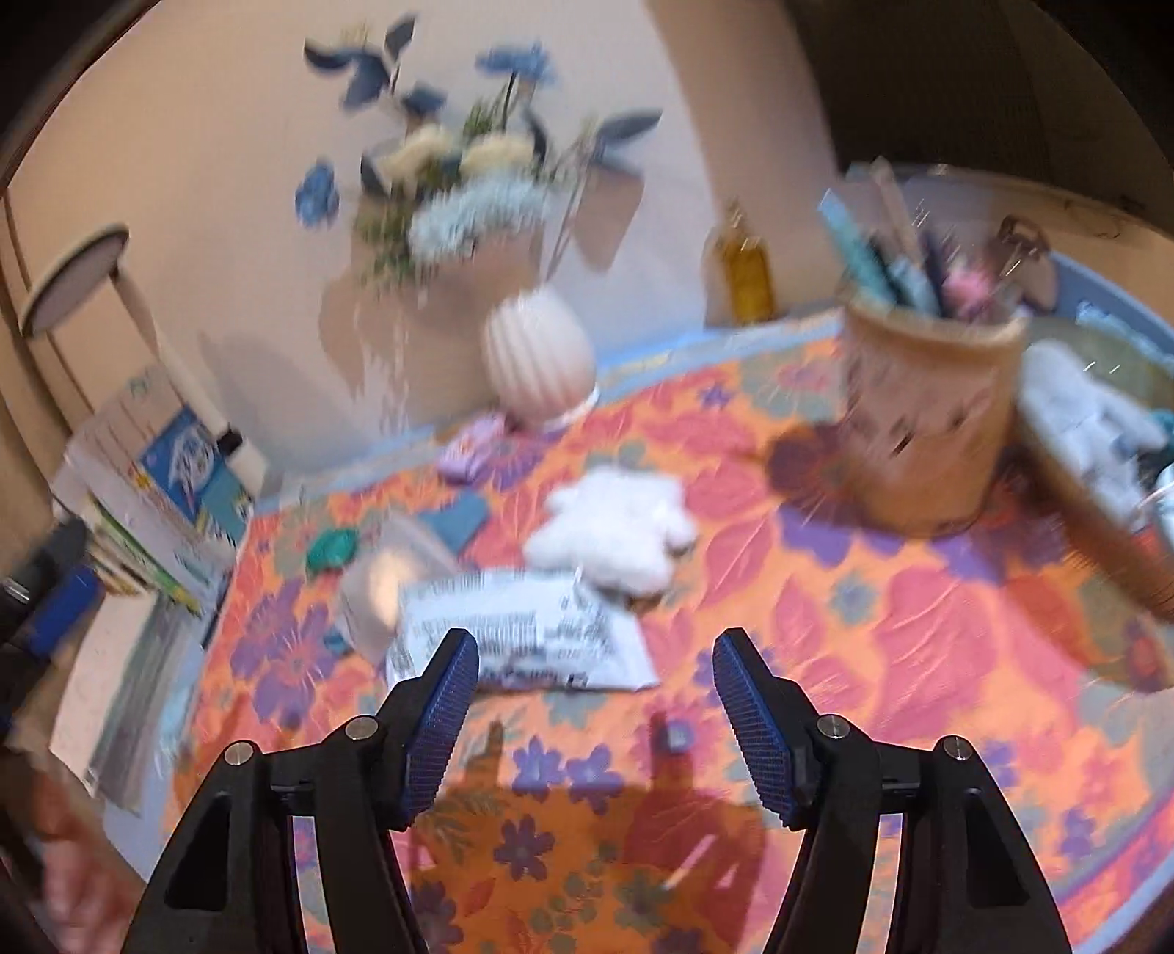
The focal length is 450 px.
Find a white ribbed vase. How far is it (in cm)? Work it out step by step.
Location: (540, 360)
Endpoints: (488, 381), (590, 342)
Apparent span = √((590 − 488)² + (381 − 342)²) = 109 px
Real span ≈ 8.9 cm
Distance from the camera = focal length × real span ÷ apparent span = 450 × 8.9 ÷ 109 = 36.7 cm
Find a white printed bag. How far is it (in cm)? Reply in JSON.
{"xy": [514, 632], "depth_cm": 19.9}
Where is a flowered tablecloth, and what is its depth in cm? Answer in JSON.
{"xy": [881, 624], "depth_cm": 17.7}
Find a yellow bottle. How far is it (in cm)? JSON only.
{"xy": [747, 272], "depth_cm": 37.5}
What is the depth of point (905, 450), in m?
0.169
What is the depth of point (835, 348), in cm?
32.6
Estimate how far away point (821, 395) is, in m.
0.294
